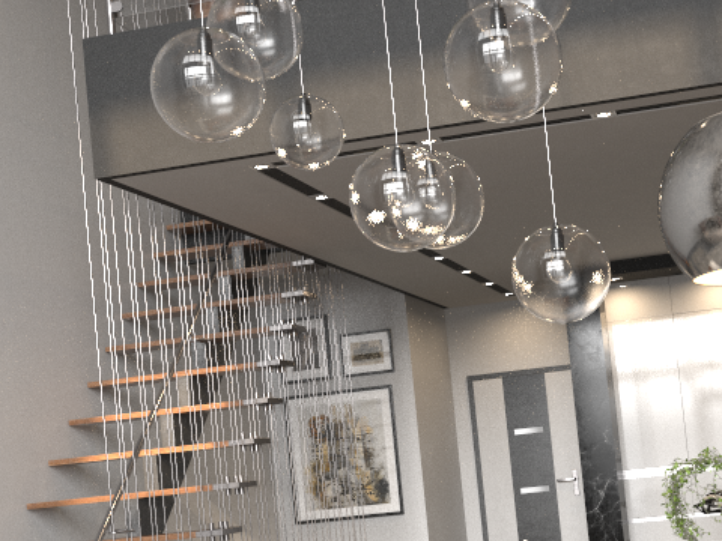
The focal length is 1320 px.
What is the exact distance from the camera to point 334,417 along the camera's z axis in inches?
399

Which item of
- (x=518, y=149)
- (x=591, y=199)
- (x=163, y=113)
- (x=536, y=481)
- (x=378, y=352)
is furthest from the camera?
(x=536, y=481)

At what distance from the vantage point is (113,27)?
591 cm

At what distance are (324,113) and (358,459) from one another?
22.8 ft

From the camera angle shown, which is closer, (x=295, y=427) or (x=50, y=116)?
(x=50, y=116)

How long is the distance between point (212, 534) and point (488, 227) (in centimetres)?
242

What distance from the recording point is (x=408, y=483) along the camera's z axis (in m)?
9.91

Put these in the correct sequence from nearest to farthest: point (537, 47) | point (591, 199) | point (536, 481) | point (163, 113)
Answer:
point (537, 47), point (163, 113), point (591, 199), point (536, 481)

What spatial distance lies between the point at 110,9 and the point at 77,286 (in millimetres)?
2376

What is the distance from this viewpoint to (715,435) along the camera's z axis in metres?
9.36

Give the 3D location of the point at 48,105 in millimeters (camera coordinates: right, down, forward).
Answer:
(-1756, -921, 7903)

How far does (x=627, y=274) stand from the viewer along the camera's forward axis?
30.6 feet

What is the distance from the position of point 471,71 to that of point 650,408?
7353 millimetres

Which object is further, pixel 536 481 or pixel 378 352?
pixel 536 481

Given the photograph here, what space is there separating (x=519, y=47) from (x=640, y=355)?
24.1 feet

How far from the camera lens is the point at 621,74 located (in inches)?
201

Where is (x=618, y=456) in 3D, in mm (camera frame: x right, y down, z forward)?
(1885, 1357, 9453)

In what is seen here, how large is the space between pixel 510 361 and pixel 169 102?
27.7 ft

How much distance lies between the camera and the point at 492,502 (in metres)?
10.9

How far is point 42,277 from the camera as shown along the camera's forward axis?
754 centimetres

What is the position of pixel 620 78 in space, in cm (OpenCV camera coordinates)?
(101, -74, 511)

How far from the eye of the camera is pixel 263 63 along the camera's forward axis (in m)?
3.09
